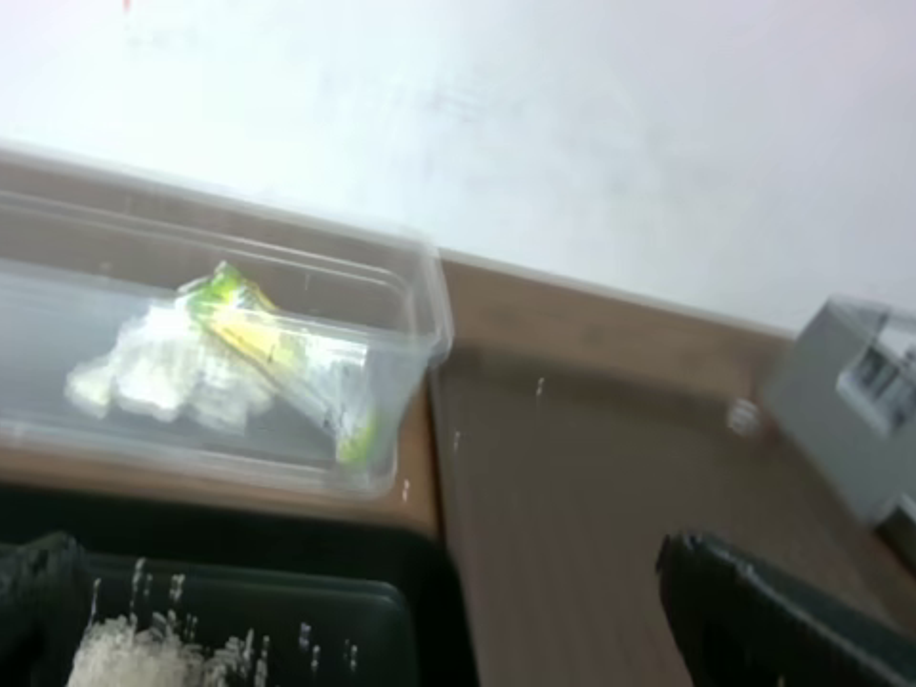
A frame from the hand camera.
### How far is the black tray at (x=359, y=581) in front of your fingers, counting only the direction they point (mm)?
146

### How far do I need to slide sideways to line up with the black tray at (x=359, y=581) (mm)? Count right as positive.
-5

